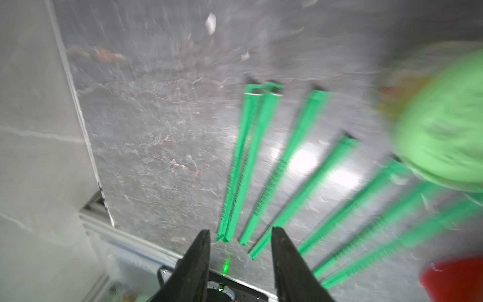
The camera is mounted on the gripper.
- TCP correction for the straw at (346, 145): right: 4 inches, up: 1 inch
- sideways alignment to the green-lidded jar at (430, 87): right: 4 inches
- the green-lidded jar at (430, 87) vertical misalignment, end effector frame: up: 3 inches
